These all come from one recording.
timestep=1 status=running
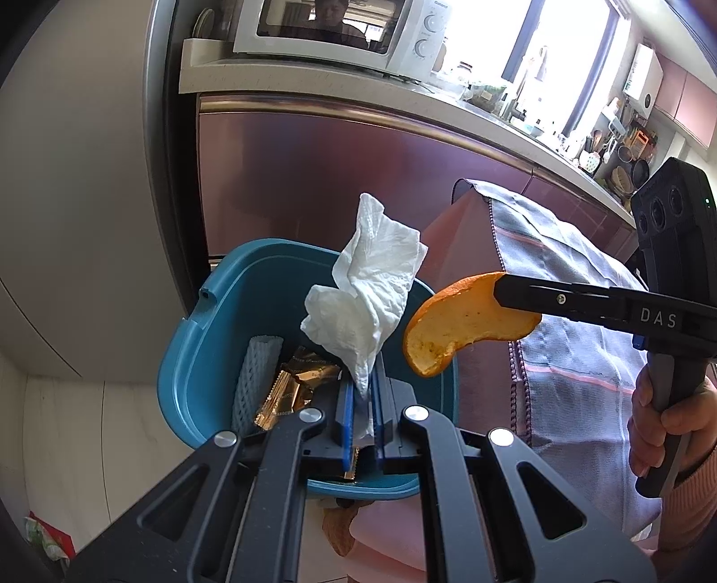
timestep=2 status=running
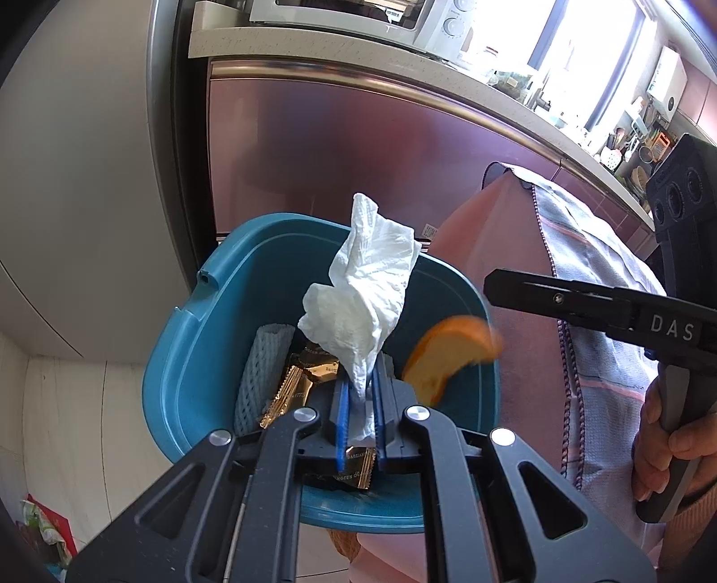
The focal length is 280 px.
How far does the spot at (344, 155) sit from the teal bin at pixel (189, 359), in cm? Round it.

~37 centimeters

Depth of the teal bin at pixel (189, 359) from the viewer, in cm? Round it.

~13 centimeters

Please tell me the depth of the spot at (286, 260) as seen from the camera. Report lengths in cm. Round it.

~21 centimeters

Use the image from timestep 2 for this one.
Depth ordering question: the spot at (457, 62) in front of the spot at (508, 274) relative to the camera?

No

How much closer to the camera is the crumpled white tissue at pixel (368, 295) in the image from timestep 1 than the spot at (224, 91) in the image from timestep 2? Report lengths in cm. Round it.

16 centimeters

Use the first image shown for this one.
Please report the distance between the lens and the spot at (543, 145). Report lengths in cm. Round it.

~101 centimeters

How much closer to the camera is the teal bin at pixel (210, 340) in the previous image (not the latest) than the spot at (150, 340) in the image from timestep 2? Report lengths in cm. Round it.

32 centimeters

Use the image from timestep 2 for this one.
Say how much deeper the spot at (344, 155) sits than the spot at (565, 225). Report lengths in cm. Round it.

~19 centimeters

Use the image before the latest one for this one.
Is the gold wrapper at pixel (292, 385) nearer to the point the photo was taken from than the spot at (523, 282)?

No

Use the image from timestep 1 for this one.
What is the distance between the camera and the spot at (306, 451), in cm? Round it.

~6 centimeters

